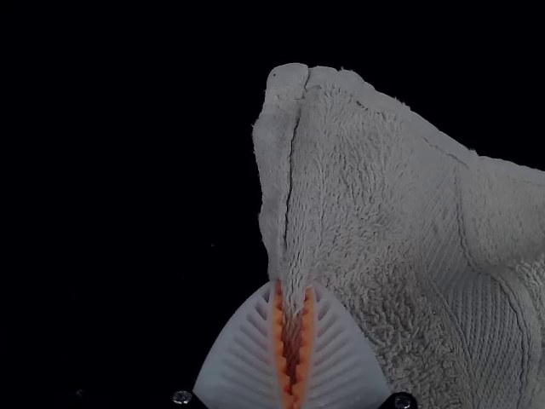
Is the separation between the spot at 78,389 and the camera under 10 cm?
No

